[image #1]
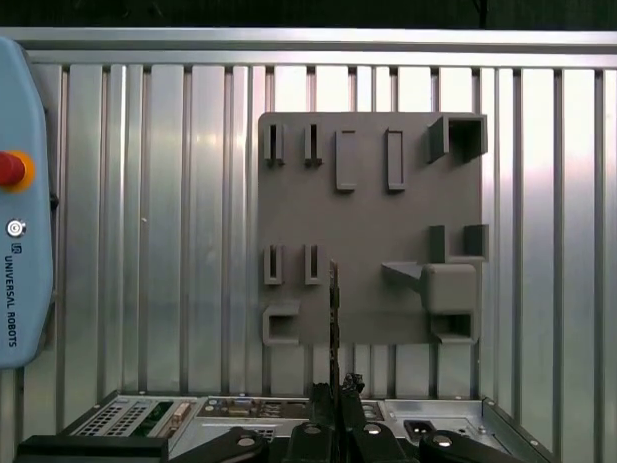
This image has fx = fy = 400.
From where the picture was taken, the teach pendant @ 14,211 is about thirty-four centimetres away.
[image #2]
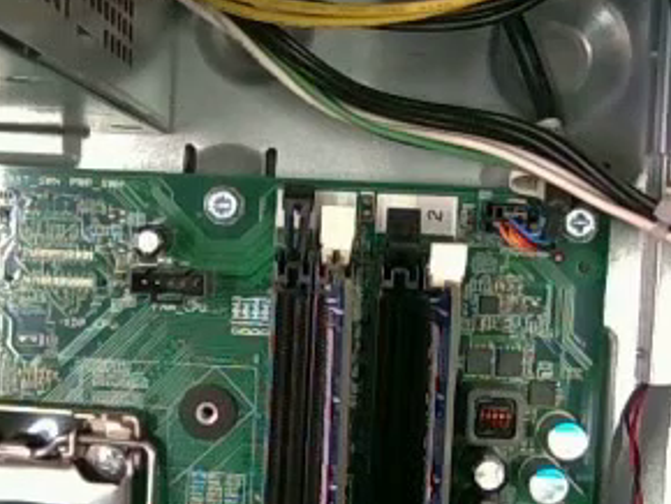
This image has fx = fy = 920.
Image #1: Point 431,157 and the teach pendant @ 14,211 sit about thirty-seven centimetres from each other.
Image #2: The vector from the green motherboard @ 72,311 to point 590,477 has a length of eleven centimetres.
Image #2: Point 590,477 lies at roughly nineteen centimetres from the camera.
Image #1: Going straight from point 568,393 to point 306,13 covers one hundred sixteen centimetres.
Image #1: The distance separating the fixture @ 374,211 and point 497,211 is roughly twelve centimetres.
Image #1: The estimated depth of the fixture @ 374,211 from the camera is thirty-seven centimetres.
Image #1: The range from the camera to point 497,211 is thirty-eight centimetres.
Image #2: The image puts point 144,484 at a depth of nineteen centimetres.
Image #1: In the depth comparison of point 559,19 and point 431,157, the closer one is point 431,157.
